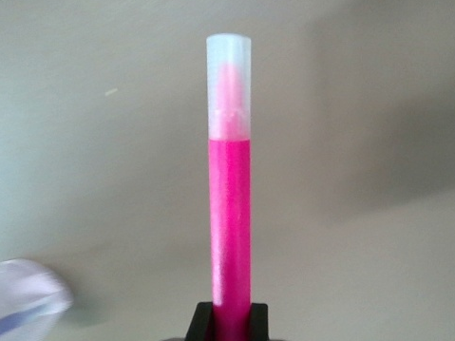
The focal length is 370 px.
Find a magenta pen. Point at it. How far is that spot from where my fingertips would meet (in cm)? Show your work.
Where the fingertips would meet: pixel (234, 326), depth: about 16.4 cm
Magenta pen: pixel (228, 53), depth: about 12.4 cm
Ahead = object depth - fingertip depth = 12.4 - 16.4 = -4.0 cm
Right of the fingertips: about 0.1 cm
Down from the fingertips: about -10.7 cm
Straight-line distance = sqrt(ahead^2 + right^2 + down^2) = sqrt((-4.0)^2 + 0.1^2 + (-10.7)^2) = 11.4 cm
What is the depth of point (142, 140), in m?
0.270
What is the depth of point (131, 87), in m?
0.248
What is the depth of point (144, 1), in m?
0.216
